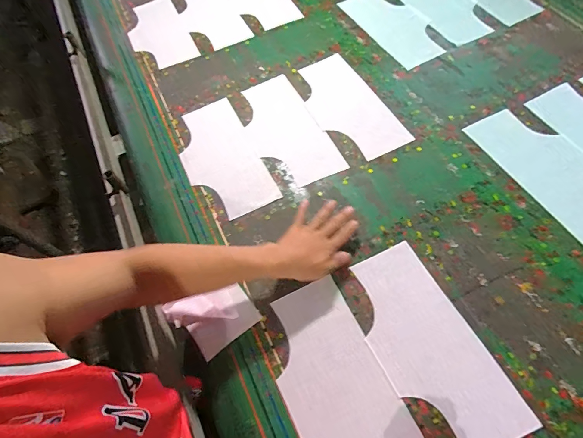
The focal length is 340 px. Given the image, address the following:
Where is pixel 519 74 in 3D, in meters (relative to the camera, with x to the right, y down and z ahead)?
(0.510, -0.323, 0.799)

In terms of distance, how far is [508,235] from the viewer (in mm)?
616

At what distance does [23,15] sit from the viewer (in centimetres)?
99.4

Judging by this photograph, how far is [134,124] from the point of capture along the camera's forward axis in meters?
0.780

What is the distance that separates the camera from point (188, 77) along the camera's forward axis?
81.9 centimetres

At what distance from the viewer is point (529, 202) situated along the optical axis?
649 millimetres

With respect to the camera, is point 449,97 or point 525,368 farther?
point 449,97

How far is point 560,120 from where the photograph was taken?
2.415 feet

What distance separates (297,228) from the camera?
569 millimetres

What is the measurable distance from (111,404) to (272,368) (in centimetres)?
28.2

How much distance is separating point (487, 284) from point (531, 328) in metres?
0.084

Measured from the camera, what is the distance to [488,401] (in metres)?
0.492

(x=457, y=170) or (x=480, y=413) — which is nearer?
(x=480, y=413)

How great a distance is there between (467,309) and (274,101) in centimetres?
56.2

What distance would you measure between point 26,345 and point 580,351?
69.1 cm

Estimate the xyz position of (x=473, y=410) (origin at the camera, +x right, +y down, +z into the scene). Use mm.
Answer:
(255, 270, 487)

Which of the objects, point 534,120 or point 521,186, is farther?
point 534,120

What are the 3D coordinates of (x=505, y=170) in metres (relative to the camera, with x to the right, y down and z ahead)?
(0.411, -0.093, 0.682)

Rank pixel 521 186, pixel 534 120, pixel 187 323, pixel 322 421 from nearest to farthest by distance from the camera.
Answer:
1. pixel 322 421
2. pixel 187 323
3. pixel 521 186
4. pixel 534 120

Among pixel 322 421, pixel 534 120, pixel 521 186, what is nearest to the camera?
pixel 322 421

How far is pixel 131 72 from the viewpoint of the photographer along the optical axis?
87.6cm

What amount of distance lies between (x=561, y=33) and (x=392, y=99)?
460mm

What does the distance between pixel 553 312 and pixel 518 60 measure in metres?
0.591
